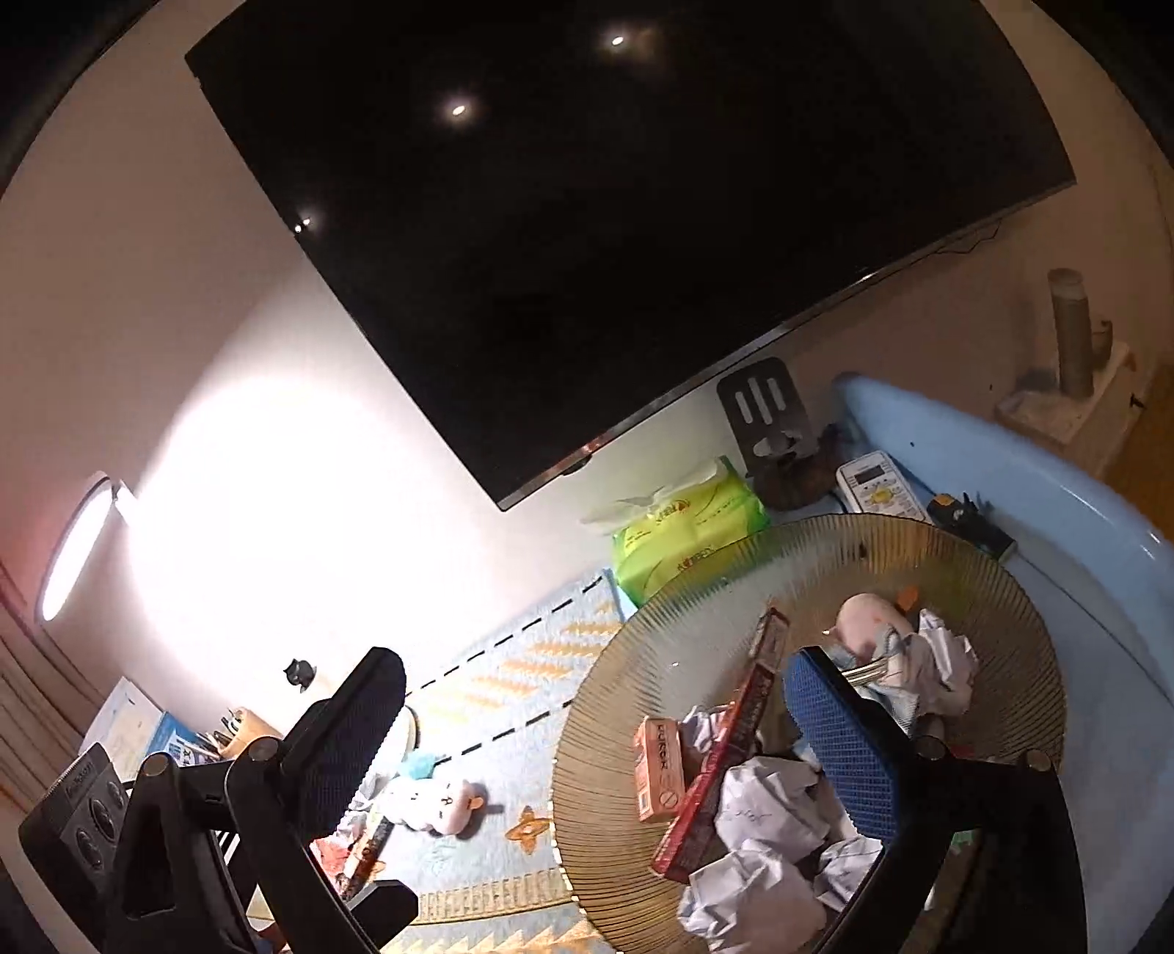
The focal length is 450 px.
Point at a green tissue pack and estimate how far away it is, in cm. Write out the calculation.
Position in the image: (690, 536)
Opposite edges: (612, 562), (743, 480)
Size in the image = sqrt((743 - 612)**2 + (562 - 480)**2) = 155 px
True size ~ 13.4 cm
Depth = focal length * true size / size in the image = 450 * 13.4 / 155 = 38.9 cm
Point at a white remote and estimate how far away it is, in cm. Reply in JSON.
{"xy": [881, 485], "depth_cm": 32.7}
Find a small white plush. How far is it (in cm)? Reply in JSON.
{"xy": [441, 804], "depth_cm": 31.0}
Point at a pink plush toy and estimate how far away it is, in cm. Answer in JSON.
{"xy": [866, 621], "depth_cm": 21.8}
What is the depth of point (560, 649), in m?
0.43
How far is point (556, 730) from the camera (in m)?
0.35
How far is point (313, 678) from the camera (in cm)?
42.1
